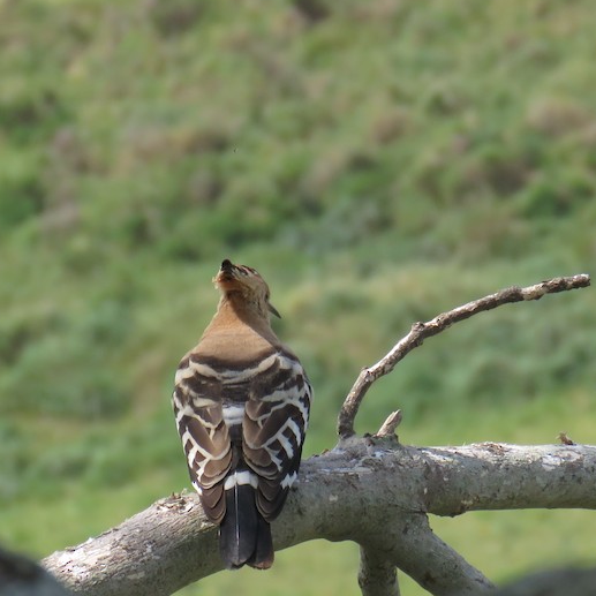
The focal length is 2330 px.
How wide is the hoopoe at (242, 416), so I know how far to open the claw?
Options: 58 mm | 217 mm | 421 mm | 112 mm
112 mm

